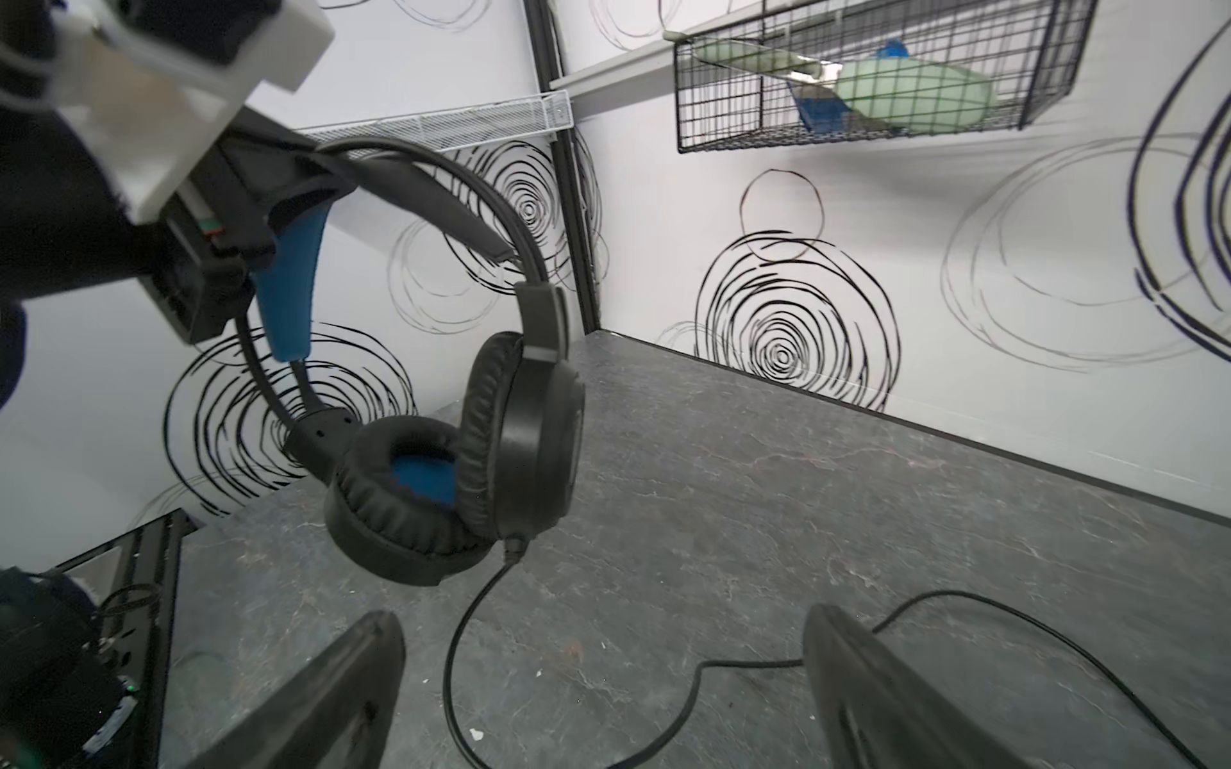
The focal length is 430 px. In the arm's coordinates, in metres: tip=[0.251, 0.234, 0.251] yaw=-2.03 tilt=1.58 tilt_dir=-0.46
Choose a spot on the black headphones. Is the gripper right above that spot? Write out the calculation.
Black headphones: at (520, 434)
Spot straight below the gripper: below the image
Gap right in the image ≈ -0.038 m
Gap up in the image ≈ 0.109 m
Image right, in the arm's axes = (cos(yaw), sin(yaw)) = (cos(-2.03), sin(-2.03)) = (-0.443, -0.896)
Image up, in the arm's axes = (-sin(yaw), cos(yaw)) = (0.896, -0.443)
Move = gap right × image right + gap up × image up = -0.038 × (-0.443, -0.896) + 0.109 × (0.896, -0.443) = (0.114, -0.014) m
Target = tip + move = (0.251, 0.234) + (0.114, -0.014) = (0.365, 0.220) m
Length of the move = √(0.114² + (-0.014)²) = 0.115 m
Lined up (within 0.02 m)? 0.115 ≥ 0.02, so no
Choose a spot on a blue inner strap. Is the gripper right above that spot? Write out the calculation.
Blue inner strap: at (290, 286)
Spot straight below the gripper: below the image
Gap right in the image ≈ -0.160 m
Gap up in the image ≈ 0.170 m
Image right, in the arm's axes = (cos(yaw), sin(yaw)) = (cos(-2.03), sin(-2.03)) = (-0.443, -0.896)
Image up, in the arm's axes = (-sin(yaw), cos(yaw)) = (0.896, -0.443)
Move = gap right × image right + gap up × image up = -0.160 × (-0.443, -0.896) + 0.170 × (0.896, -0.443) = (0.223, 0.068) m
Target = tip + move = (0.251, 0.234) + (0.223, 0.068) = (0.474, 0.302) m
Length of the move = √(0.223² + 0.068²) = 0.233 m
Lined up (within 0.02 m)? 0.233 ≥ 0.02, so no
